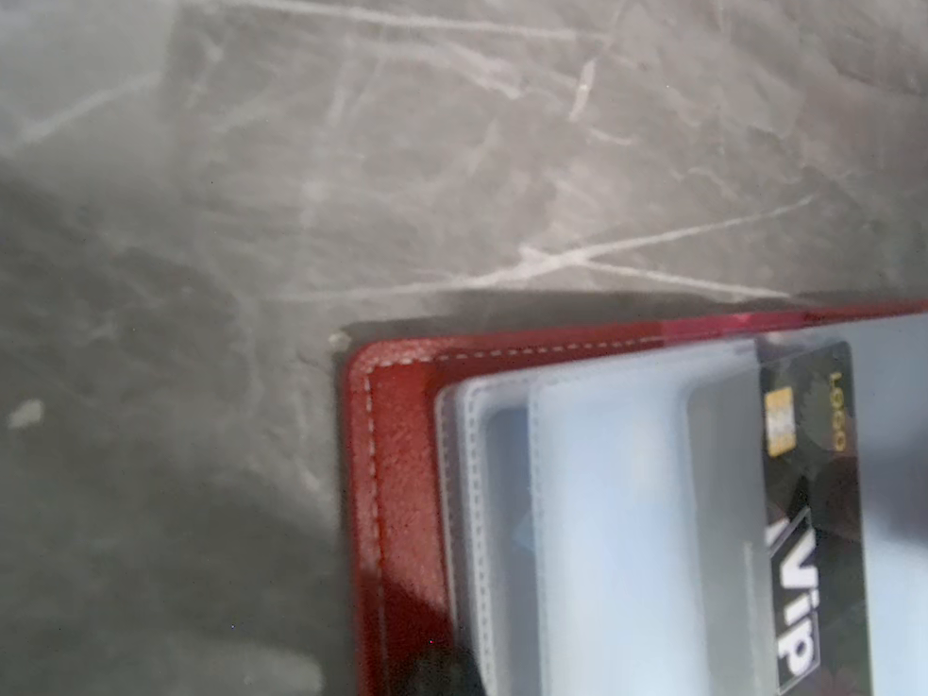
Input: Should the robot move its gripper left or right to line up with the dark card located at <814, 539>?
Output: right
Input: Will moving the gripper forward by 0.02 meters undershoot the dark card located at <814, 539> at the fingertips?
Output: Yes.
